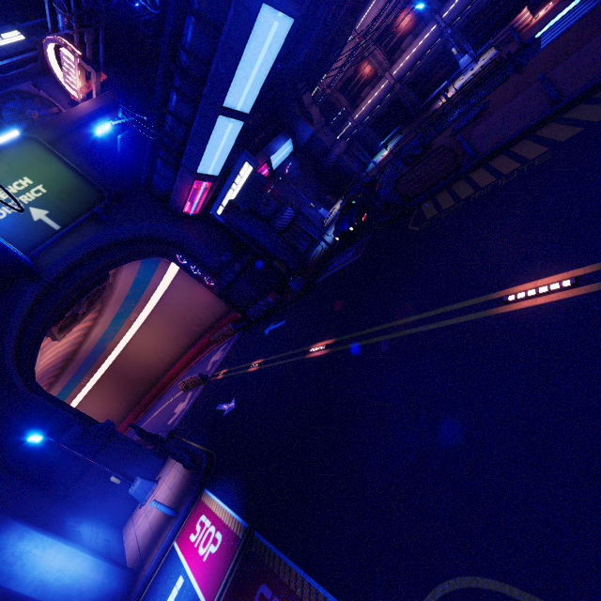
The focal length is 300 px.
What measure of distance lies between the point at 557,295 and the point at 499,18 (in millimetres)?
28515

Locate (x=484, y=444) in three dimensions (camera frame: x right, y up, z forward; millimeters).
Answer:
(2923, -2295, 4785)

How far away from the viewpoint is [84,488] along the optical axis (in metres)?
15.1

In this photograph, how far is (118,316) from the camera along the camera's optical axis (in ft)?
115

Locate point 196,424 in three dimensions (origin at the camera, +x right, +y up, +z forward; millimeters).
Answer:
(-6280, -7531, 18188)

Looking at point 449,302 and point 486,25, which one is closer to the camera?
point 449,302

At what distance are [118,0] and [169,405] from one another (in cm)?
3556

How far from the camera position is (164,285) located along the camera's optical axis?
3206cm

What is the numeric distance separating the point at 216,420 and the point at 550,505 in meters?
14.8

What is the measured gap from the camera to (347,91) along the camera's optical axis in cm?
3020

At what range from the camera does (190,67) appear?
13391 millimetres

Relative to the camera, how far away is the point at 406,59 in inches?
999

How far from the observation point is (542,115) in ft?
32.7

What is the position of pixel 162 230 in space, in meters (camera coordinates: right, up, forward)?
(-10.18, 5.18, 22.23)

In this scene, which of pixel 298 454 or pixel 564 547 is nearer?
pixel 564 547

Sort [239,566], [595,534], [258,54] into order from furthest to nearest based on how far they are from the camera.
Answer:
[258,54] → [239,566] → [595,534]

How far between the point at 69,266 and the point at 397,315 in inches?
821

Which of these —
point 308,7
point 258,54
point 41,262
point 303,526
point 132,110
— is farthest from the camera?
point 41,262

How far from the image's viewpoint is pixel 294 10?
35.6 ft

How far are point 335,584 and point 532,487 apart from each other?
11.9 feet

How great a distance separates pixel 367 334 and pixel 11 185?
21130 millimetres

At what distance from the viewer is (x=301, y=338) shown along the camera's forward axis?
14086 mm

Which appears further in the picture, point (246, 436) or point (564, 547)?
point (246, 436)
